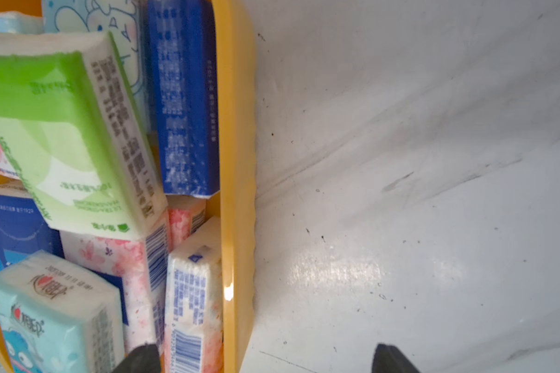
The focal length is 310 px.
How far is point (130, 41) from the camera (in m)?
0.124
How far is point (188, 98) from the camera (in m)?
0.125
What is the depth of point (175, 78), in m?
0.124
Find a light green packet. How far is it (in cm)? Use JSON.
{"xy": [44, 84], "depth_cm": 9.8}
